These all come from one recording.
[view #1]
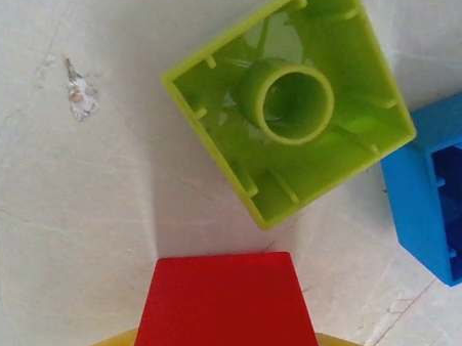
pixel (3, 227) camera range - 87 millimetres
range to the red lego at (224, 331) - 70 millimetres
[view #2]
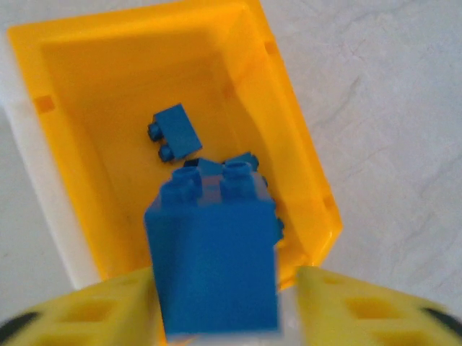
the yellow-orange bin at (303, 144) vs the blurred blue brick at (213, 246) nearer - the blurred blue brick
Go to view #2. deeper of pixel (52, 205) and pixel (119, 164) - pixel (119, 164)
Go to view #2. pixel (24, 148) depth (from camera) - 115 millimetres
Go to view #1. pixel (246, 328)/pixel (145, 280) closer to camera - pixel (246, 328)
